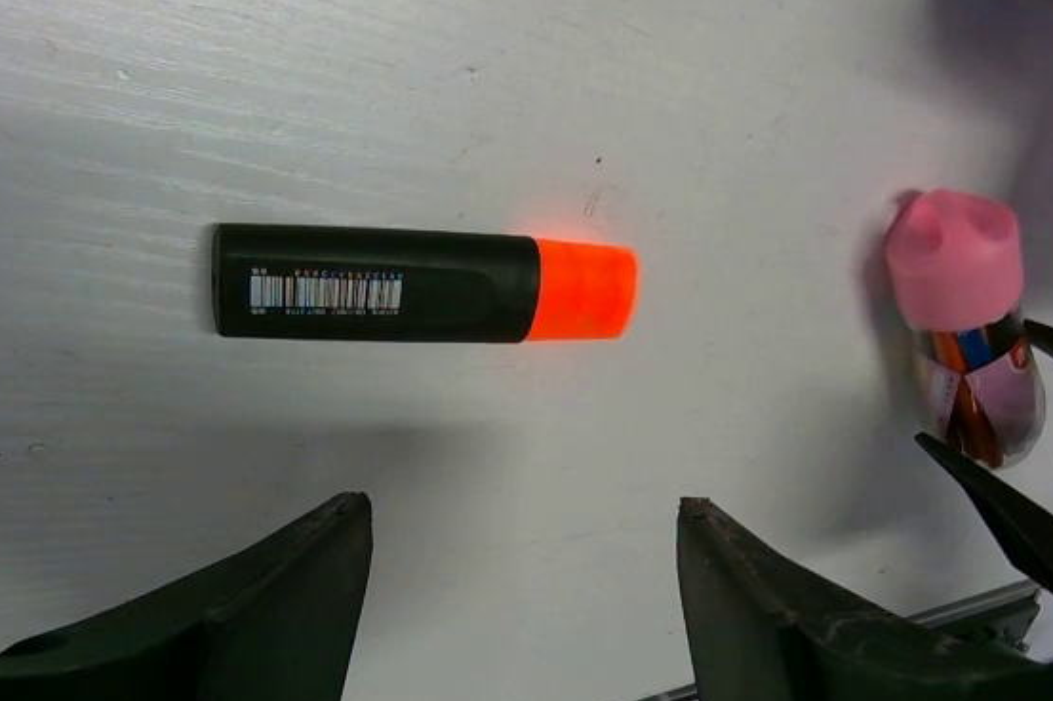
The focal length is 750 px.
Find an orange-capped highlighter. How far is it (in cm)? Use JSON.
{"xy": [288, 282], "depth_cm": 15.6}
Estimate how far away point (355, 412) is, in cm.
19.1
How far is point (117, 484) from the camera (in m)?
0.167
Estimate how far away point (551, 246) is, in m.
0.188
